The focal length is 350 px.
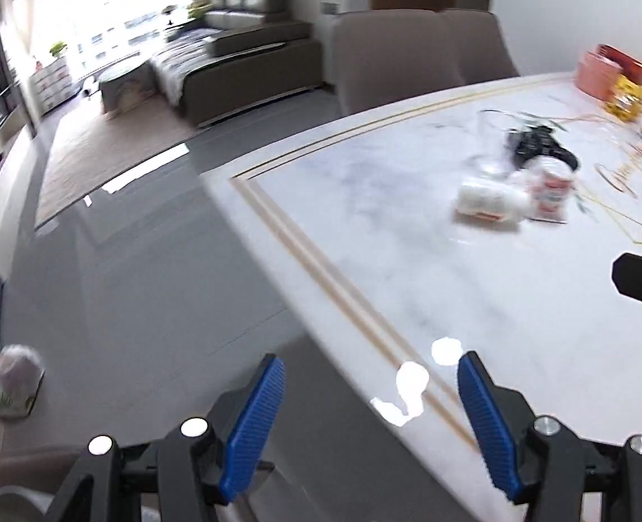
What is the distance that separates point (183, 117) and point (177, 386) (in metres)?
2.101

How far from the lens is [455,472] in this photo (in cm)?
20.7

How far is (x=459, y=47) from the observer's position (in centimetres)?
94.4

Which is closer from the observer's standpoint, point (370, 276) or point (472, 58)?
point (370, 276)

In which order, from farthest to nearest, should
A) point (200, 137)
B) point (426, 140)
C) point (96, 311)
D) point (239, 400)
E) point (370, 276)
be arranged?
point (200, 137) > point (96, 311) > point (426, 140) > point (370, 276) > point (239, 400)

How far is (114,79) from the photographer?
2.390 m

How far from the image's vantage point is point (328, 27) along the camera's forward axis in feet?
6.699

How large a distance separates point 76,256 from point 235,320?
1.088 m

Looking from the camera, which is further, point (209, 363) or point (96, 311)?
point (96, 311)

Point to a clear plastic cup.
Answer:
(491, 145)

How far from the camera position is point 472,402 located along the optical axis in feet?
0.302

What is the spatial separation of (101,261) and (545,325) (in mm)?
1735

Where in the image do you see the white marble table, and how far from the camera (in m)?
(564, 314), 0.282 m

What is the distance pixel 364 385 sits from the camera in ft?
0.859

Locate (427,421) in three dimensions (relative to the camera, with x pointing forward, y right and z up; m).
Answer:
(0.237, 0.080, -0.124)

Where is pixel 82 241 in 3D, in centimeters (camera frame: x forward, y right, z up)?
(155.6, -131.0, 11.7)

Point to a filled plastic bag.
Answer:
(12,375)

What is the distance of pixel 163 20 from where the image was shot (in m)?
3.556

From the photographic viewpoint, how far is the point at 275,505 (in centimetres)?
76.4

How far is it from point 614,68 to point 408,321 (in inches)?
40.63
